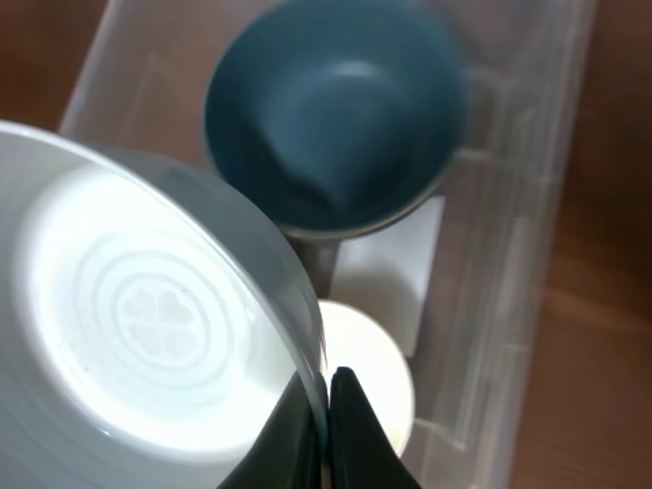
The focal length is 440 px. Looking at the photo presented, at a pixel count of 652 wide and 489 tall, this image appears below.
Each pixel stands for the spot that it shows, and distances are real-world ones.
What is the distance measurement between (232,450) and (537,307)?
0.261 metres

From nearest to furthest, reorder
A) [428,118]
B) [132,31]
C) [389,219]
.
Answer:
[389,219] < [428,118] < [132,31]

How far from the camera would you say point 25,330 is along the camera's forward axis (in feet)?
0.434

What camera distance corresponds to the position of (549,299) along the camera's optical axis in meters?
0.321

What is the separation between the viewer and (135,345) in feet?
0.430

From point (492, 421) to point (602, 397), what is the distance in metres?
0.076

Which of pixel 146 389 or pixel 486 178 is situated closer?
pixel 146 389

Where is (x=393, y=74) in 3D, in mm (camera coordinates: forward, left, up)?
(305, -47, 118)

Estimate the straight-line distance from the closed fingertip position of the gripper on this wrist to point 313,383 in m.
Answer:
0.015

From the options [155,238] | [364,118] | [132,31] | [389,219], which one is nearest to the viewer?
[155,238]

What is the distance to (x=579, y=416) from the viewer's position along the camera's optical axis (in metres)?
0.303

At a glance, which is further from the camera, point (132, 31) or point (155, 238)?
point (132, 31)

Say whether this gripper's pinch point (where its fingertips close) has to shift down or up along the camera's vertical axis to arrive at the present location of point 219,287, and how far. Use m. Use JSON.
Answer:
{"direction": "up", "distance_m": 0.023}

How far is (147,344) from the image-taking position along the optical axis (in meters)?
0.130

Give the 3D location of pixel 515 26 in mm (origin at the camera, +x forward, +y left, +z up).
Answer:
(367, -158, 182)

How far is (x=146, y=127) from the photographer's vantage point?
1.320 ft

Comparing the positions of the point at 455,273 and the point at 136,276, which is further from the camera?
the point at 455,273

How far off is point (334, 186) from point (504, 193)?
131 millimetres

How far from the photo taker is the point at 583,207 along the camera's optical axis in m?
0.330

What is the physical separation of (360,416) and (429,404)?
0.270m

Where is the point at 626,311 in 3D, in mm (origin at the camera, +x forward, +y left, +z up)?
(311, -212, -47)

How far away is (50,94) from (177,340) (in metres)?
0.415

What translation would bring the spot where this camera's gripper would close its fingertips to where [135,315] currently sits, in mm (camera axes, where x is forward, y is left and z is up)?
(33, 54, 14)

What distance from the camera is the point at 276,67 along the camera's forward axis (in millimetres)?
305

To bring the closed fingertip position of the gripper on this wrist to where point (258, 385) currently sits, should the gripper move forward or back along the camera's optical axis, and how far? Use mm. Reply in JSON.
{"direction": "forward", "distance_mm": 32}

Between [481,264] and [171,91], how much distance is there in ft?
1.025

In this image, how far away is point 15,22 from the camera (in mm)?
453
